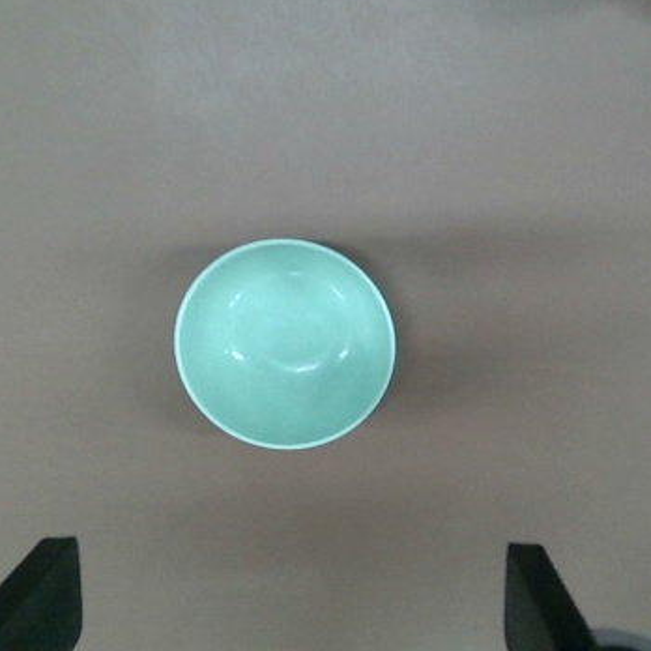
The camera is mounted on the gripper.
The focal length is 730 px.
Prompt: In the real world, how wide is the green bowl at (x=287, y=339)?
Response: Roughly 14.0 centimetres.

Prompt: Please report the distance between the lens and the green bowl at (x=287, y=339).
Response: Roughly 49.3 centimetres.

